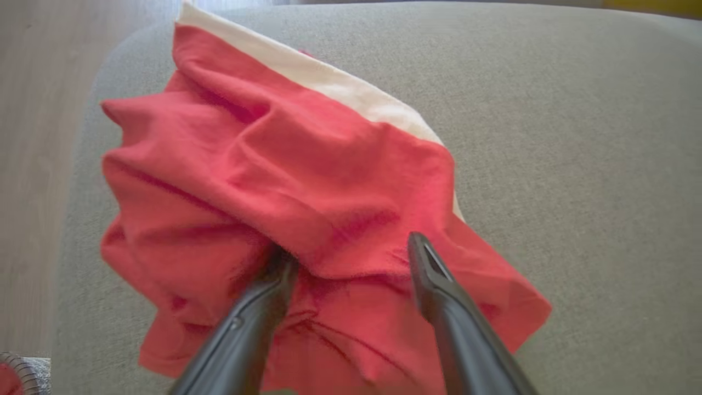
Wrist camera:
range to pixel (554, 145): 232 millimetres
line length pixel (97, 361) to pixel (587, 361): 281 millimetres
pixel (86, 161) depth: 195 millimetres
